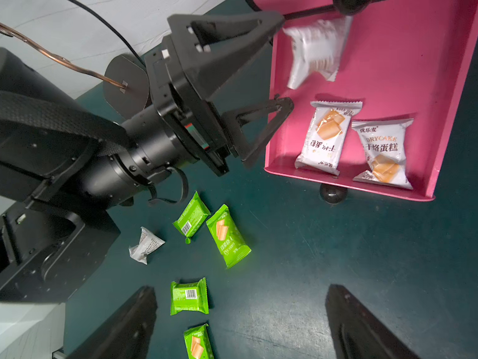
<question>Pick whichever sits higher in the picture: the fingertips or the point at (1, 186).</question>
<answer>The point at (1, 186)</answer>
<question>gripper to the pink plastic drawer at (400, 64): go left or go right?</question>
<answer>Right</answer>
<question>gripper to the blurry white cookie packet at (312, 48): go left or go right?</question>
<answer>Right</answer>
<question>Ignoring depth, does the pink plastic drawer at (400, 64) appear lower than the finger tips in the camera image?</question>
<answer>No</answer>
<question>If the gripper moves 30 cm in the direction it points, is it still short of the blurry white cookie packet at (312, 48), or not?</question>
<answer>No</answer>
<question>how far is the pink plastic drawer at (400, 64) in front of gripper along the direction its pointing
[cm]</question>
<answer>17.5 cm</answer>
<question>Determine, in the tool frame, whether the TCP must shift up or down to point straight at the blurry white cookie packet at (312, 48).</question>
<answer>Up</answer>
